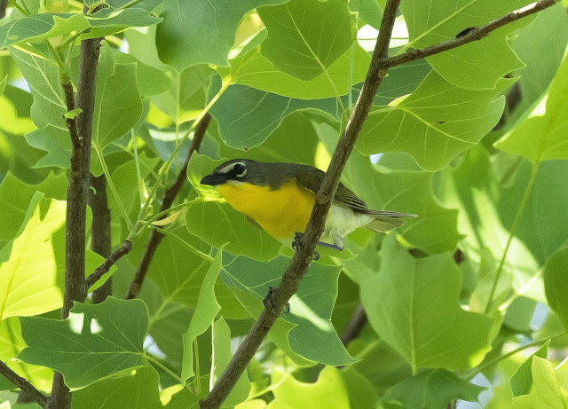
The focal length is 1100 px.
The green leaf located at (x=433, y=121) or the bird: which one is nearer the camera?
The green leaf, by the look of it.
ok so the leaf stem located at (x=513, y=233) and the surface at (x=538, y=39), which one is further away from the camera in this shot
I think the surface at (x=538, y=39).
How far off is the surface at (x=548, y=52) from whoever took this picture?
101.2 cm, roughly.
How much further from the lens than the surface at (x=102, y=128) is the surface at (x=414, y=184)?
Around 18.3 cm deeper.
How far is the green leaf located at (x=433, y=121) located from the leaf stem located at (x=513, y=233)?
About 16.9 cm, straight-line.
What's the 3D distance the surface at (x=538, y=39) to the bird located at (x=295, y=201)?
Around 28.5 cm.
